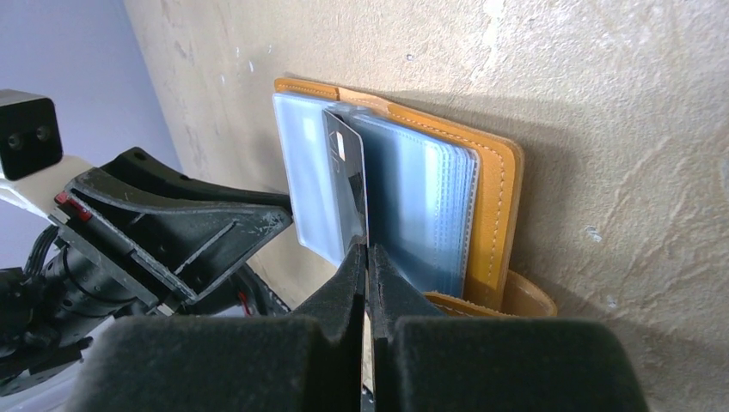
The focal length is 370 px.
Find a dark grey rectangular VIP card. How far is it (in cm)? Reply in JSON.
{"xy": [342, 137], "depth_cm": 14.9}
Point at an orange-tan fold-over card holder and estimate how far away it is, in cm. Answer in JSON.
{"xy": [499, 293], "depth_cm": 11.3}
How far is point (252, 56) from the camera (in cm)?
23.4
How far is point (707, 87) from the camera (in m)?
0.068
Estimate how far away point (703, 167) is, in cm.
7.3
